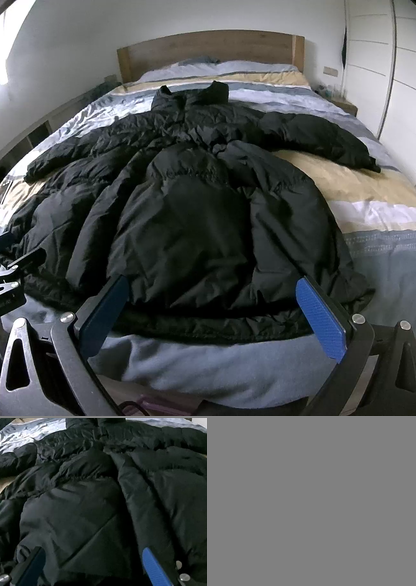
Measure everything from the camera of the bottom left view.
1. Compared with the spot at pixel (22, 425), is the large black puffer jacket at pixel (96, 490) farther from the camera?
Nope.
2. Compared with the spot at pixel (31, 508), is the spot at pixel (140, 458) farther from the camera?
Yep.
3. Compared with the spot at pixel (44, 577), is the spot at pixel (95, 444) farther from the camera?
Yep.
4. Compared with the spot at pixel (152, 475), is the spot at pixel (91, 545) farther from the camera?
Nope.
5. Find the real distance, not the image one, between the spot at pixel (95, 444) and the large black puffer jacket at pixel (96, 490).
25.5 centimetres.
